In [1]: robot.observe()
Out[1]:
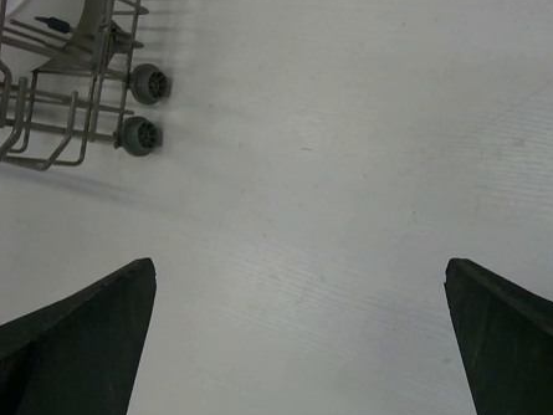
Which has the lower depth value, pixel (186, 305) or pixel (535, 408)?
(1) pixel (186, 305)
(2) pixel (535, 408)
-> (2)
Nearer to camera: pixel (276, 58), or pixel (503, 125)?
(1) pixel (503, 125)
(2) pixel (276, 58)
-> (1)
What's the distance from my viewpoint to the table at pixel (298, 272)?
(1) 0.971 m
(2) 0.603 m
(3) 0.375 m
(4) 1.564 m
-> (3)
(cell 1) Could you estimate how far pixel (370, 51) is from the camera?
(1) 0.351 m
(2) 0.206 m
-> (1)
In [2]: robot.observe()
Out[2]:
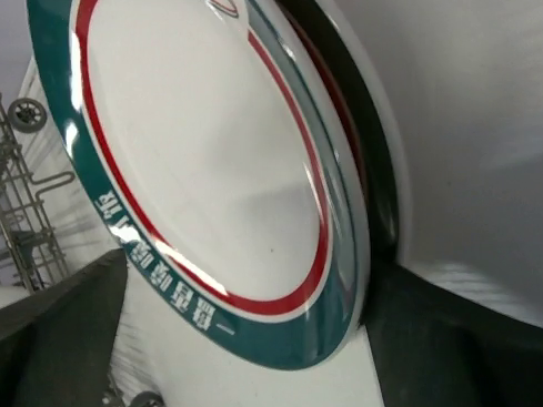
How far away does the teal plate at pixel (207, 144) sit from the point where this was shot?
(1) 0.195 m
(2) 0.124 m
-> (1)
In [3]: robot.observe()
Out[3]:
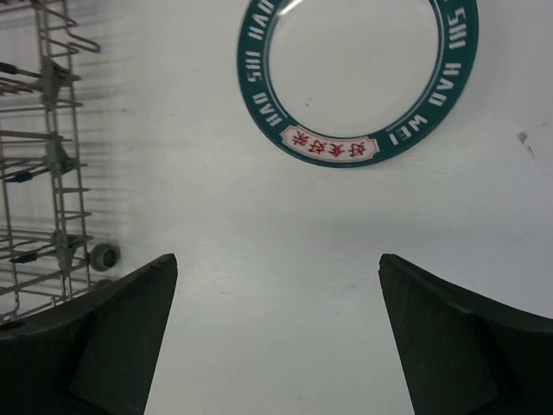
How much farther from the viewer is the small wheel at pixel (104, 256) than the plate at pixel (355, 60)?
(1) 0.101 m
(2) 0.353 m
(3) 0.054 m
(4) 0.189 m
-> (1)
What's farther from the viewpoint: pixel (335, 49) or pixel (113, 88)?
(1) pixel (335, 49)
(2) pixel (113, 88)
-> (2)
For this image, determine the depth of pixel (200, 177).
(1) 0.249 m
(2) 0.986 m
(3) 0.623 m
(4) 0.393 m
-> (4)
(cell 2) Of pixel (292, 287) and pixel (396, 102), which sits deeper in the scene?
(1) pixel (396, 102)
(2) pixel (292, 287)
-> (2)
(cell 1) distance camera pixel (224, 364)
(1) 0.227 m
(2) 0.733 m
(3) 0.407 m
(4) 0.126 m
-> (3)
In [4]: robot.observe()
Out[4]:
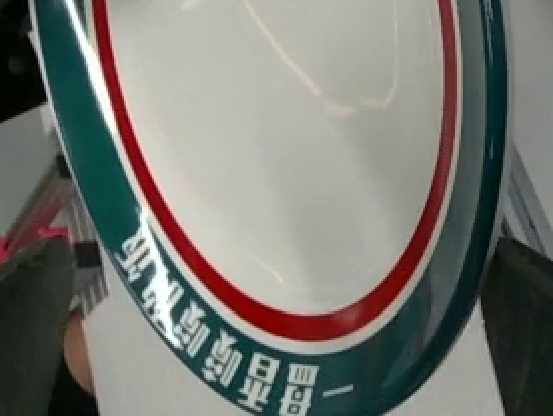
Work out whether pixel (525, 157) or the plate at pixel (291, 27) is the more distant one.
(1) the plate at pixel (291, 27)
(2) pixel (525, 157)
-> (2)
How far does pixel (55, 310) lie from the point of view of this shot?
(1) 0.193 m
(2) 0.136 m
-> (2)
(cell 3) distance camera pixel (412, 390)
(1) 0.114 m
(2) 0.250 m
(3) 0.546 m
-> (1)
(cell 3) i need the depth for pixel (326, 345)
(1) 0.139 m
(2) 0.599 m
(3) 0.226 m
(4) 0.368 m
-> (4)
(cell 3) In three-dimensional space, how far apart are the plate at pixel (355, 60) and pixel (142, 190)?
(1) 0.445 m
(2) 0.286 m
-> (2)
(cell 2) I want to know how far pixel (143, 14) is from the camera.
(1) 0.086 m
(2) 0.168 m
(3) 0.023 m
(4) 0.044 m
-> (2)
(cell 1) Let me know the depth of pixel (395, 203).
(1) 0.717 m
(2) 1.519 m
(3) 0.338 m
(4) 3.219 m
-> (3)
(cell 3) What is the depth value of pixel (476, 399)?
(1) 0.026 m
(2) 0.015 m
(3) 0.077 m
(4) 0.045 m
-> (3)
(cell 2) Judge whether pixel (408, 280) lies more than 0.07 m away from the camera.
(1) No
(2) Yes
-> (2)
